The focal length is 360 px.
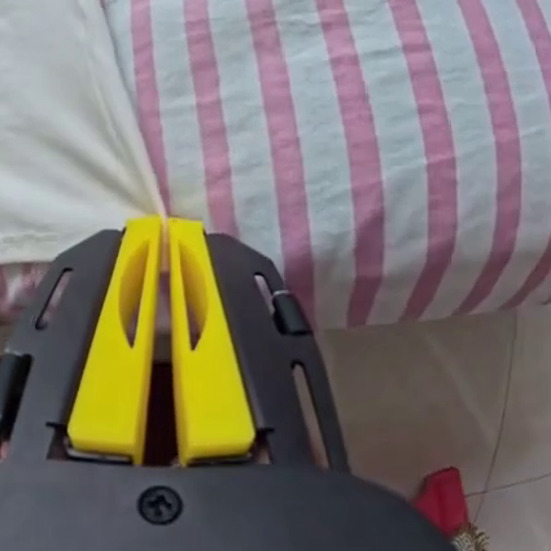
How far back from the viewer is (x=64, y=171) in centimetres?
19.2

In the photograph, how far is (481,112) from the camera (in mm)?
160

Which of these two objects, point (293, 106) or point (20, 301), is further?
point (20, 301)

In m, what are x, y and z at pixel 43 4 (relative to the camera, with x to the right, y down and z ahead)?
(-0.157, -0.199, 0.176)

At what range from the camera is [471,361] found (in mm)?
859

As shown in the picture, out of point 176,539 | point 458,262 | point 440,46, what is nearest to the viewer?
point 176,539

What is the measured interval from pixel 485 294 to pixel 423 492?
0.97 m

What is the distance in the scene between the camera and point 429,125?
16.5 centimetres

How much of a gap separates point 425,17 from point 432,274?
133 mm

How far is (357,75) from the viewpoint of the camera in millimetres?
166

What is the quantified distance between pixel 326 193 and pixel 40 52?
8.54 inches

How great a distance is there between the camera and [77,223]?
0.19 meters

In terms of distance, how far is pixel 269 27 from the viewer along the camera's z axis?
0.552 feet

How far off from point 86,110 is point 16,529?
217 mm

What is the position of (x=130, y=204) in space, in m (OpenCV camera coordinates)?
(-0.080, -0.040, 0.188)

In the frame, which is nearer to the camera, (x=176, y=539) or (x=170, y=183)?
(x=176, y=539)

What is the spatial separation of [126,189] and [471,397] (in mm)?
984

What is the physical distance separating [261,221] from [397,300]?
9.7 centimetres

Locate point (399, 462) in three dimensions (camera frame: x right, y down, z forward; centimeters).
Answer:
(36.1, 50.0, 92.6)

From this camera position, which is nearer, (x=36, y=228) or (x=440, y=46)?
(x=440, y=46)

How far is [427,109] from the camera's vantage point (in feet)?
0.54

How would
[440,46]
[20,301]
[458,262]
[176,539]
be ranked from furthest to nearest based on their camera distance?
[20,301] → [458,262] → [440,46] → [176,539]

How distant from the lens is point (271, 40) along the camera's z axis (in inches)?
6.67
